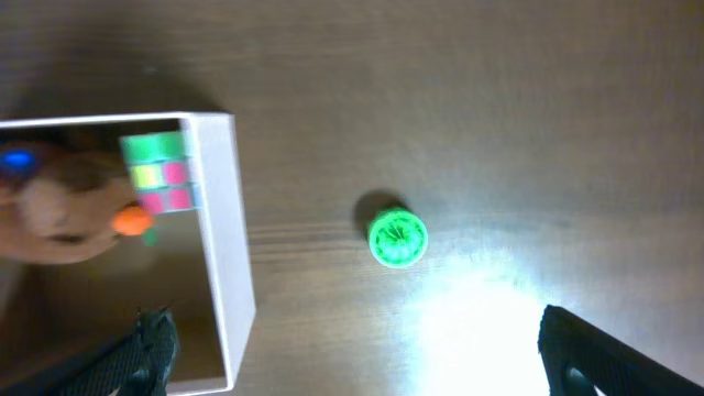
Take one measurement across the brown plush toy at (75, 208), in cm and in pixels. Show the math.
Physical size ~ 7.5 cm
Edges: (75, 153), (75, 262)
Size in the image = 262 - 153 = 109 px
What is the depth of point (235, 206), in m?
0.298
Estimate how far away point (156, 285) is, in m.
0.324
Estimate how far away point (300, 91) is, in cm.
30.2
